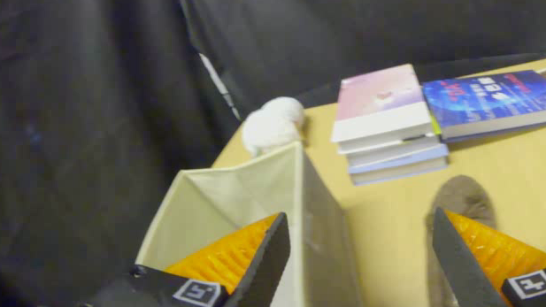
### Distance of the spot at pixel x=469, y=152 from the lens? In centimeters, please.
40.2 centimeters

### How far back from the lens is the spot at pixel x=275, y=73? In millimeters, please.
924 millimeters

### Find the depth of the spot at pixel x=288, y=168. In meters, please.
0.381 meters

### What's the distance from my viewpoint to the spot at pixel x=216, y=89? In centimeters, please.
99.4 centimeters

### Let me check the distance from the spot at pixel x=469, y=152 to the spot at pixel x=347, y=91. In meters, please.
0.288 meters

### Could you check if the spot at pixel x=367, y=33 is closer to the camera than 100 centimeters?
yes

